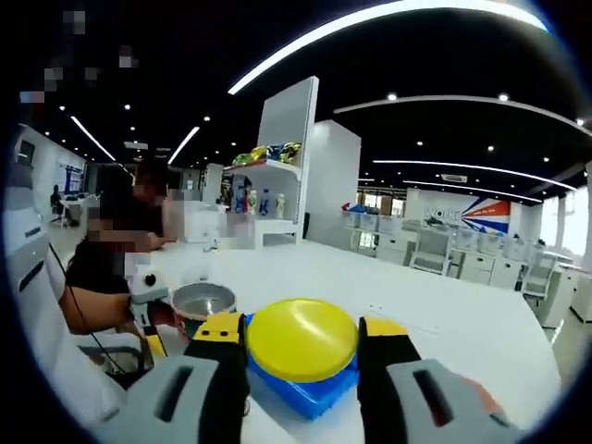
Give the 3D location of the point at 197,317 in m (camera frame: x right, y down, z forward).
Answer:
(-0.088, 0.078, 0.127)

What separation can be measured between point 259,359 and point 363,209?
9.421 ft

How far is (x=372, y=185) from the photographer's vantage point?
5422 millimetres

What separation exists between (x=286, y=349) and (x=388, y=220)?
265.3 centimetres

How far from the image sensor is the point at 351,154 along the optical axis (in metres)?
3.452

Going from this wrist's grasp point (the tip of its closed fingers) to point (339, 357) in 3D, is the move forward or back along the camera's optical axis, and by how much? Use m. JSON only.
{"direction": "back", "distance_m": 0.051}

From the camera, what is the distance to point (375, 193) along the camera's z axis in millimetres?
5443

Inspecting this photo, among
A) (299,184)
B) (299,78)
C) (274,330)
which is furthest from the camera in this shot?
(299,78)

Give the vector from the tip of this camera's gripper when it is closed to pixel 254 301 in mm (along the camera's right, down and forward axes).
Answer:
(-163, 178, 404)

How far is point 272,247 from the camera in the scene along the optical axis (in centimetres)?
119.6

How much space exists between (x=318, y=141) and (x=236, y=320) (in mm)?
3249

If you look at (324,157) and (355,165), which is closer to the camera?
(324,157)

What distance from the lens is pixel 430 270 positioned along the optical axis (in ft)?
6.164

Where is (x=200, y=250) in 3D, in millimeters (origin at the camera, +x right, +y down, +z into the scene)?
(-564, 148, 926)

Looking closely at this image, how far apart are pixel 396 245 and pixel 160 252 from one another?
2.403 m

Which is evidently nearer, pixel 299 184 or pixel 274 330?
pixel 274 330

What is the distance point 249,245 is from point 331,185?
86.19 inches

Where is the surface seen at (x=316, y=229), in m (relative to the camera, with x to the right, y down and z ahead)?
(0.166, 0.111, 2.940)

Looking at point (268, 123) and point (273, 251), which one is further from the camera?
point (268, 123)

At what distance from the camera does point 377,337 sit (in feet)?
0.248

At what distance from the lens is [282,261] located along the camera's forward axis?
3.112 ft

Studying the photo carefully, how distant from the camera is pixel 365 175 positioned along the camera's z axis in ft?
17.837

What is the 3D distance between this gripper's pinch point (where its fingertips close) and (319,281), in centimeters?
64.0

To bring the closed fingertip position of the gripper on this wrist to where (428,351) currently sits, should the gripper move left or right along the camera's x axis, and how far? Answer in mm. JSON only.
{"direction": "right", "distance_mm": 277}

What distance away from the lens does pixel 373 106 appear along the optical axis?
2.782 metres

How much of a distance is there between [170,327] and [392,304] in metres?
0.650

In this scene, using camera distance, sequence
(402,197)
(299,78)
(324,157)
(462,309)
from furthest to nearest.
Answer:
(402,197), (324,157), (299,78), (462,309)
